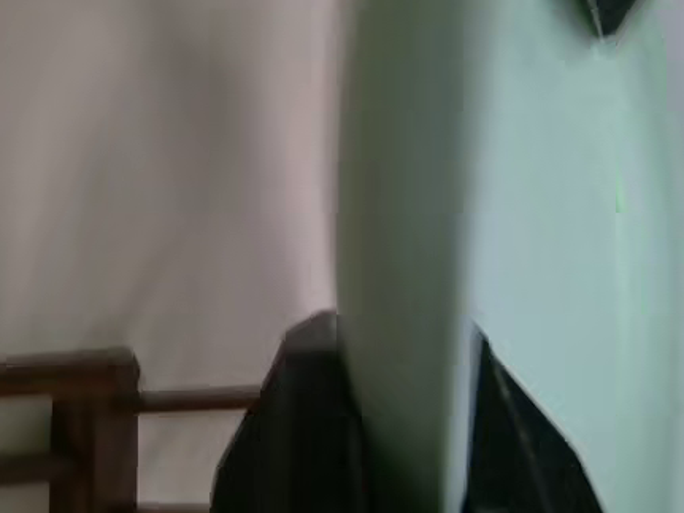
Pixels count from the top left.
Which one is more in the foreground, the spot at (69,285) or the spot at (454,502)? spot at (454,502)
Give me the depth of the spot at (224,485). (in inches) Leave out the unit. 2.3
Which is further off, the spot at (630,320) or the spot at (662,167)? spot at (662,167)
